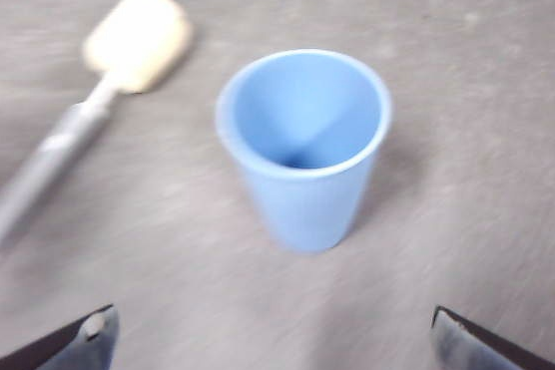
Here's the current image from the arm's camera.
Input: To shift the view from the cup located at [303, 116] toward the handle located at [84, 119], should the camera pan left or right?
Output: Left
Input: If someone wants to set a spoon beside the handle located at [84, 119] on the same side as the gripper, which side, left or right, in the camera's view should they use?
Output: Right
